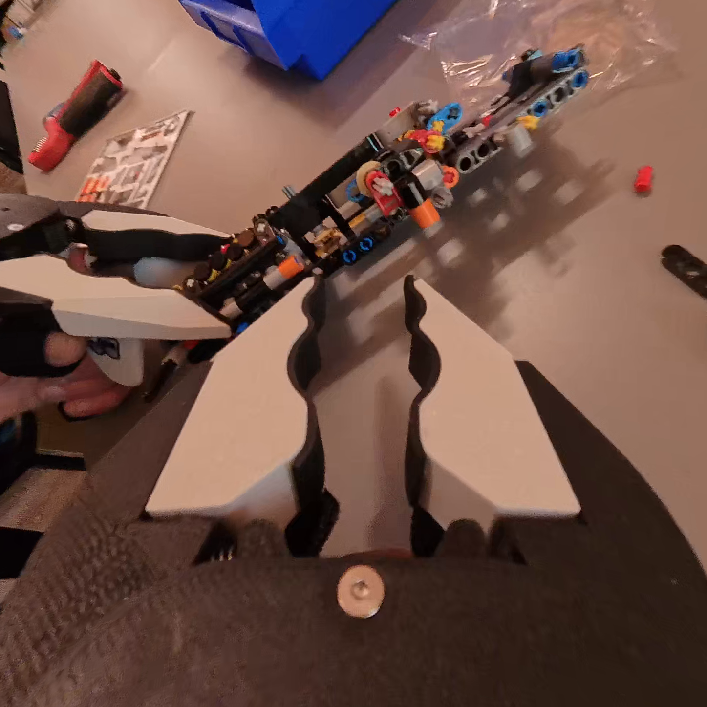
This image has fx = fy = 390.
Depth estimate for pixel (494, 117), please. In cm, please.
14.6cm.
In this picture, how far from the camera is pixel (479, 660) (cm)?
4.7cm.
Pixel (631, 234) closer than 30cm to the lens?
Yes.
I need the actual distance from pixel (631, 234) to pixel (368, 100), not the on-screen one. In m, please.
0.189m.
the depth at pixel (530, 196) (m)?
0.174m.
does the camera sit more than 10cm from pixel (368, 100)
Yes.
